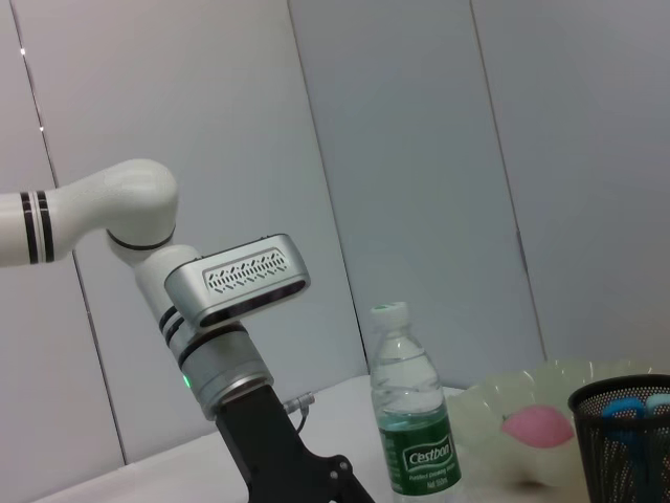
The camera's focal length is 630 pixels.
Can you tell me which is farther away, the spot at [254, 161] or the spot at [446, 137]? It would be the spot at [254, 161].
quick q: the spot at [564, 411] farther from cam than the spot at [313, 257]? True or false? False.
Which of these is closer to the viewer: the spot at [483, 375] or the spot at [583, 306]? The spot at [583, 306], by the look of it.
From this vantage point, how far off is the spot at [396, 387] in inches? 20 inches or so.
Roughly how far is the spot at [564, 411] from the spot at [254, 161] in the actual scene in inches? Just about 23 inches.
